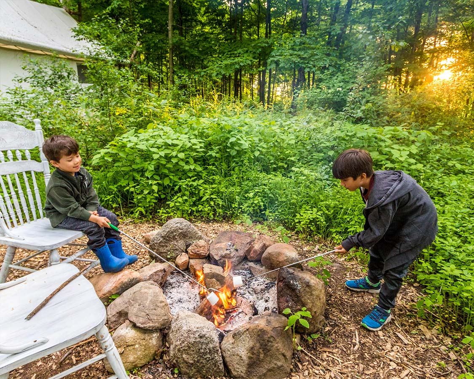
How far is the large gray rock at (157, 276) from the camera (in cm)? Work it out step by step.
Edges: (138, 270), (172, 270)
Actual size ≈ 31.6 cm
Size in the image = 172 − 138 = 34 px
Focal length ≈ 240 px
Distance = focal length × actual size ÷ size in the image = 240 × 31.6 ÷ 34 = 223.1 cm
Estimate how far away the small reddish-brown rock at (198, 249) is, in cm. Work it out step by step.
Edges: (187, 249), (209, 249)
Actual size ≈ 22.7 cm
Size in the image = 209 − 187 = 22 px
Distance = focal length × actual size ÷ size in the image = 240 × 22.7 ÷ 22 = 247.6 cm
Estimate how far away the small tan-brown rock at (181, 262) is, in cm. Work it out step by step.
Edges: (182, 252), (182, 270)
Actual size ≈ 18.6 cm
Size in the image = 270 − 252 = 18 px
Distance = focal length × actual size ÷ size in the image = 240 × 18.6 ÷ 18 = 248.0 cm
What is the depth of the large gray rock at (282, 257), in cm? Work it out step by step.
Edges: (261, 262), (296, 250)
Actual size ≈ 36.2 cm
Size in the image = √((296 − 261)² + (262 − 250)²) = 37 px
Distance = focal length × actual size ÷ size in the image = 240 × 36.2 ÷ 37 = 234.8 cm
